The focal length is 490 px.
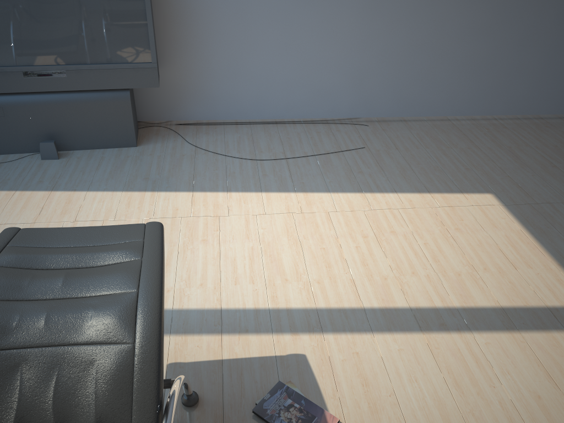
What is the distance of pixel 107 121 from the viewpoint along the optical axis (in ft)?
13.1

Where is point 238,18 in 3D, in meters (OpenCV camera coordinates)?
(-0.37, -1.64, 4.15)

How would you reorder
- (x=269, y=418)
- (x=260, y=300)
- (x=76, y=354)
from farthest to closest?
(x=260, y=300) → (x=269, y=418) → (x=76, y=354)

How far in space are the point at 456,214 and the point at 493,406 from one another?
1.57 metres

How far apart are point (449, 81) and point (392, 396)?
11.4ft

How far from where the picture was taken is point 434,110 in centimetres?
483

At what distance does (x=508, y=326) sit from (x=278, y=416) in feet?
4.29

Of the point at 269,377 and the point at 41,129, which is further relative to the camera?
the point at 41,129

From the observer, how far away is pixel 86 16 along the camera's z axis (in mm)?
3600

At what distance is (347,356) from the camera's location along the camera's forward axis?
7.59 feet

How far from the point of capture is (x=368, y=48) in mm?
4417

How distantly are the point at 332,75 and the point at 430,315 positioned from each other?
8.79 feet

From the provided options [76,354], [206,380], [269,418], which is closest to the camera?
[76,354]

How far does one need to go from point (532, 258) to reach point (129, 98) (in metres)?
3.16

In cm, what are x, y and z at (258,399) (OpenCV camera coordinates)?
(-10, 81, 210)

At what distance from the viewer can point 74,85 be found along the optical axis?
12.6 ft

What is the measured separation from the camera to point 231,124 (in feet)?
15.2

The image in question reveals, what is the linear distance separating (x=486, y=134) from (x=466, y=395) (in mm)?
3114

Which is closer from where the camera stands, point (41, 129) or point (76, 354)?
point (76, 354)

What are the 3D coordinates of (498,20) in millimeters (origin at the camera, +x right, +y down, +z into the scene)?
(1958, -1728, 4424)

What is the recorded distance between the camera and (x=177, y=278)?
9.00ft

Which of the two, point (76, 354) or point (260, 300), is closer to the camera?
point (76, 354)

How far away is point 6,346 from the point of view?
4.81 ft
